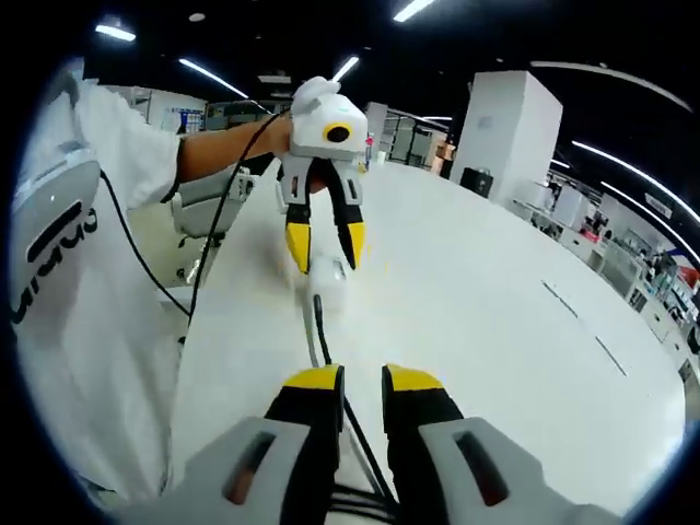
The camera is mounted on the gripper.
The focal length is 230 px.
Q1. From the camera, how far is the point at (531, 144)? In cm, please. Number only.
A1. 216.7

Q2. Along the viewing direction, how far away is the point at (377, 247)? In cm, please. Number only.
A2. 36.7

Q3. Work out how far the point at (541, 308) is from the camera's viewpoint. In cm, please. Number only.
A3. 29.4

Q4. Which is further off, the point at (283, 168) or the point at (477, 86)?
A4. point at (477, 86)

Q5. Looking at this photo, what's the depth of the point at (523, 360)? In cm, please. Number only.
A5. 19.9

